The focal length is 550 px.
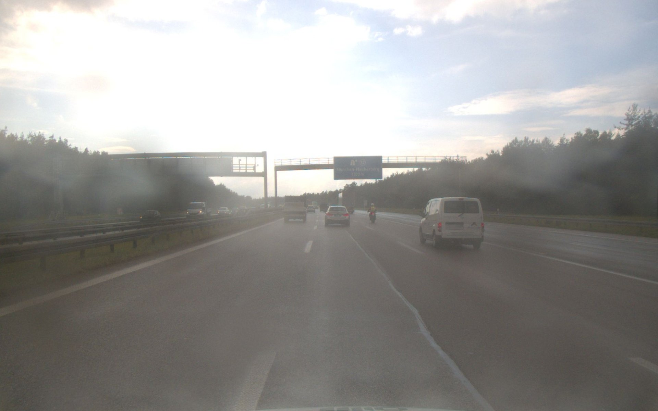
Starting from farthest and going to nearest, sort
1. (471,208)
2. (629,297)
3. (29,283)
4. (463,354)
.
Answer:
1. (471,208)
2. (29,283)
3. (629,297)
4. (463,354)

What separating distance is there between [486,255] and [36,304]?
13939 mm

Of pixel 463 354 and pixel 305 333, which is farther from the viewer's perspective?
pixel 305 333

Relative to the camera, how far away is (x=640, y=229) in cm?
3121

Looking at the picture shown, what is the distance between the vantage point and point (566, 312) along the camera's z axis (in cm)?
791

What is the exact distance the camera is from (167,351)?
5739 mm

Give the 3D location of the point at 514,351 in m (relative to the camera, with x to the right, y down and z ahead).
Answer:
(1.89, 1.49, 5.82)

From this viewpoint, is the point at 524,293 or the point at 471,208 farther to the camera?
the point at 471,208

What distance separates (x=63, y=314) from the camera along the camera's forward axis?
7.53m

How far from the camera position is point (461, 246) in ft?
61.0

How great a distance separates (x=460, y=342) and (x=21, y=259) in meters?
8.53

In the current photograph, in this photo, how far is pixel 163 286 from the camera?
10.2m

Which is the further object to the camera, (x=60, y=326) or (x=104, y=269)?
(x=104, y=269)

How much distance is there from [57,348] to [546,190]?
7547cm

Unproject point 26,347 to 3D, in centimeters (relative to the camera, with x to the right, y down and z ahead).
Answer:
(-322, 145, 579)

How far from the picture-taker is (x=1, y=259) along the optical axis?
388 inches

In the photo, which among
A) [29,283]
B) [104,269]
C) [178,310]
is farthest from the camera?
[104,269]

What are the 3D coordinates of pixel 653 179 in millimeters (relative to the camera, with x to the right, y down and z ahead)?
(25564, -1740, 44406)

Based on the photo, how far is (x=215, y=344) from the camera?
20.2 ft

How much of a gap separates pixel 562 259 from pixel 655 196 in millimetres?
40475

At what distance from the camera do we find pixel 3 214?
107ft

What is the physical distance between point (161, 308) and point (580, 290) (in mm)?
7190

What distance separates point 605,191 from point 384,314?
67.8 metres
